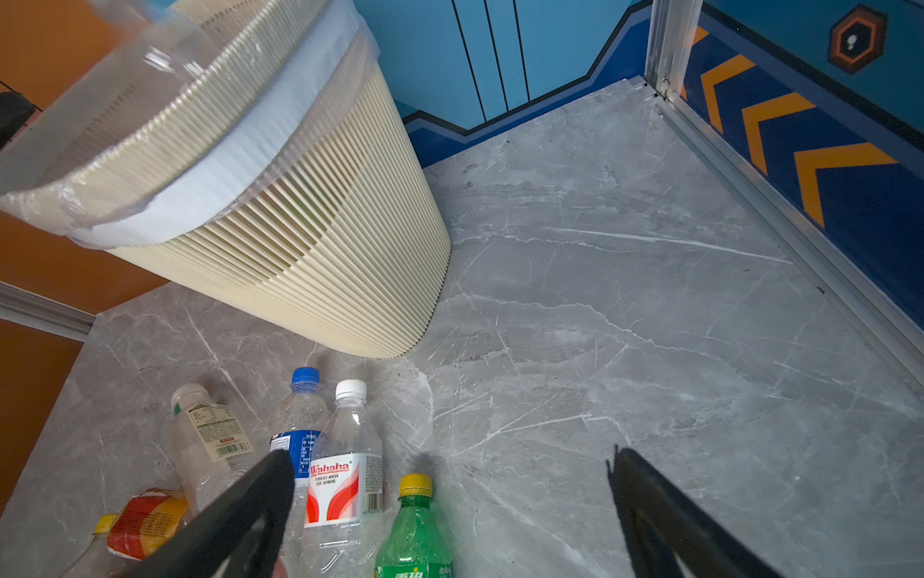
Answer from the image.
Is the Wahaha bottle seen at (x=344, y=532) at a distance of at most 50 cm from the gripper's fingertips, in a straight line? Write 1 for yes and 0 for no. 1
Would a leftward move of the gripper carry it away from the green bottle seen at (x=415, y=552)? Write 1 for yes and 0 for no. 0
